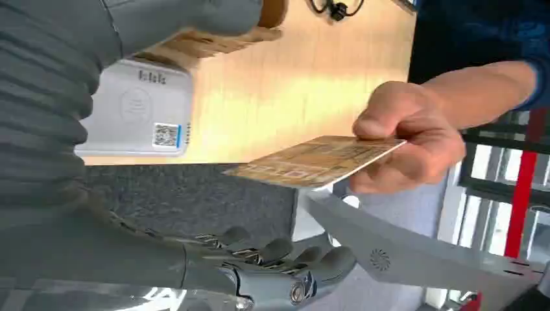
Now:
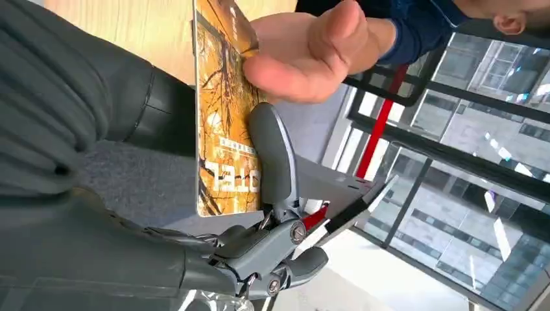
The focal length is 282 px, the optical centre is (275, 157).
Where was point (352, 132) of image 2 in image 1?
[469, 200]
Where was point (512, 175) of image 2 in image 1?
out of view
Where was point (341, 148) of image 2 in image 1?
[459, 221]
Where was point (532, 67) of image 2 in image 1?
out of view
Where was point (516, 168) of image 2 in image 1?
out of view
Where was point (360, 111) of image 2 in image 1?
[473, 174]
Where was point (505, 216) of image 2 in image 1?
out of view
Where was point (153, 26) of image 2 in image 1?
[280, 104]
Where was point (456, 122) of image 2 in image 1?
out of view
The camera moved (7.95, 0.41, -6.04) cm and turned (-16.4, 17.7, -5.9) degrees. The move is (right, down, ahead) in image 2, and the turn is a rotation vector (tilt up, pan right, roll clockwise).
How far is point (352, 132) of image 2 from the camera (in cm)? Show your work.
Match in image 1: (469, 200)
Lens distortion: small
Corrected for the turn = (469, 200) rotated by (16.4, -17.7, 5.9) degrees = (358, 131)
Parallax in x = 358 - 352 = 6 px, too small to triangulate
Depth by eye: about 371.1 cm
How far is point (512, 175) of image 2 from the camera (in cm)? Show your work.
Match in image 1: out of view, so can't triangulate
Depth by eye: about 261.7 cm
